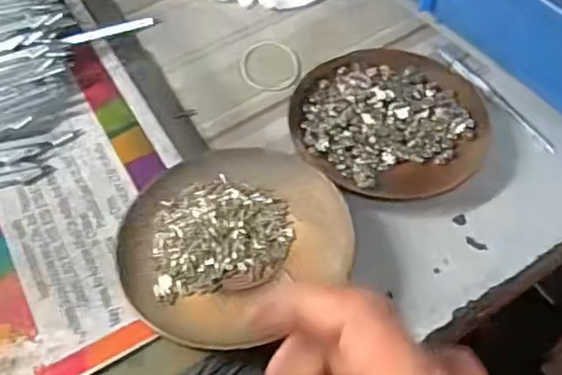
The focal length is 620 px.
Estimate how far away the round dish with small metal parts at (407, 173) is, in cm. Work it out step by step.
Edge pixels: (288, 124), (490, 124)
Physical size across the view ≈ 12.2 cm
Size in the image = 490 - 288 = 202 px
Depth = focal length * physical size / size in the image = 620 * 12.2 / 202 = 37.4 cm
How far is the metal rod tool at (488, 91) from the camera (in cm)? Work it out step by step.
Edge pixels: (437, 45), (555, 148)
Physical size across the view ≈ 10.1 cm
Size in the image = sqrt((555 - 437)^2 + (148 - 45)^2) = 157 px
Depth = focal length * physical size / size in the image = 620 * 10.1 / 157 = 39.9 cm
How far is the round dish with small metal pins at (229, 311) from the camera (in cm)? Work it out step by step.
Edge pixels: (115, 250), (356, 248)
Physical size across the view ≈ 12.4 cm
Size in the image = sqrt((356 - 115)^2 + (250 - 248)^2) = 241 px
Depth = focal length * physical size / size in the image = 620 * 12.4 / 241 = 31.9 cm
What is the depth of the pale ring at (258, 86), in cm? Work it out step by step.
Edge pixels: (239, 66), (301, 66)
Physical size across the view ≈ 4.2 cm
Size in the image = 301 - 239 = 62 px
Depth = focal length * physical size / size in the image = 620 * 4.2 / 62 = 42.0 cm
